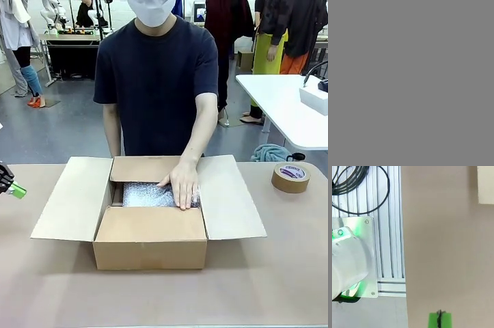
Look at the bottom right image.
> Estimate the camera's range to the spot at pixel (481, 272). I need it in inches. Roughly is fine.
16 inches
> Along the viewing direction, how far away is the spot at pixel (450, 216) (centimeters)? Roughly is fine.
40 centimeters
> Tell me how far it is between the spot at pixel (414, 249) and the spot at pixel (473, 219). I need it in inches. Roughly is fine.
5 inches
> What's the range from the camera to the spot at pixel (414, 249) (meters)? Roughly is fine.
0.43 meters
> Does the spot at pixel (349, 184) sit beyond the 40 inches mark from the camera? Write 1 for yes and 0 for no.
0
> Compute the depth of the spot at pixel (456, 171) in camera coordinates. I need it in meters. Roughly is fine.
0.38 meters
